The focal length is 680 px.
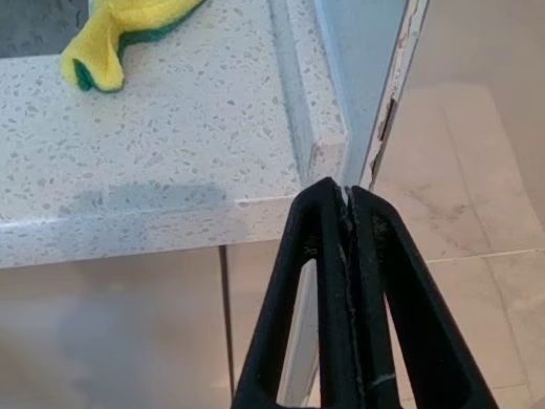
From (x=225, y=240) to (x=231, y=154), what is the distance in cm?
4.2

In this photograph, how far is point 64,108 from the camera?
13.24 inches

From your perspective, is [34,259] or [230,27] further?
[230,27]

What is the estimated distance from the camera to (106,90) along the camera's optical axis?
13.45 inches

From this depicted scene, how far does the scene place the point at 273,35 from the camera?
366 mm

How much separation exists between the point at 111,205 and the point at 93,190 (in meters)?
0.012

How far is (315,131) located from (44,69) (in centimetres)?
15.5

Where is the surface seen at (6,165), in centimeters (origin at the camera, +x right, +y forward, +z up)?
(-12.7, 31.9, 1.9)

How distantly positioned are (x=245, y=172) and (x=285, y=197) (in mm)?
23

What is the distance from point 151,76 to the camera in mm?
348

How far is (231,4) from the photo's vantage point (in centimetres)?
37.6

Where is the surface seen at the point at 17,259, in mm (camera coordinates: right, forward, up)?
(-122, 317, -26)

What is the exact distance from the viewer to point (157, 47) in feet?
1.176

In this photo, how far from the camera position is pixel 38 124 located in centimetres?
33.1

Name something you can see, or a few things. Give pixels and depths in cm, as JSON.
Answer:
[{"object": "sponge", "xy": [136, 5], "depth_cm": 34.5}]

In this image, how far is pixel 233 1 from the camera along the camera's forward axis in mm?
377
